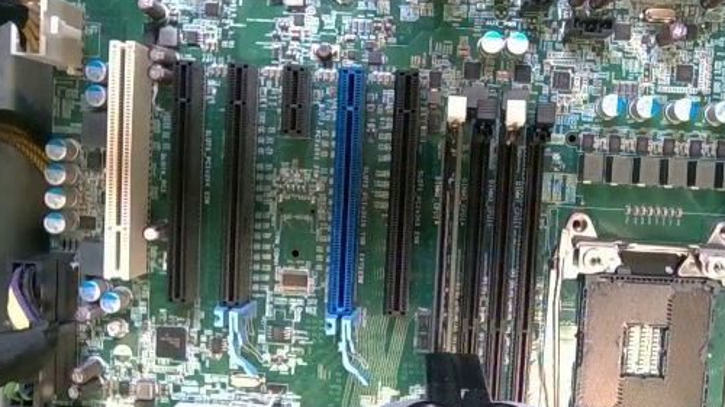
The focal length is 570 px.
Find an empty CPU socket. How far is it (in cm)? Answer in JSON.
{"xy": [648, 341], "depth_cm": 21.7}
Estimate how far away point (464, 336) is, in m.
0.218
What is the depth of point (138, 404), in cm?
22.1
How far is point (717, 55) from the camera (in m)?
0.213
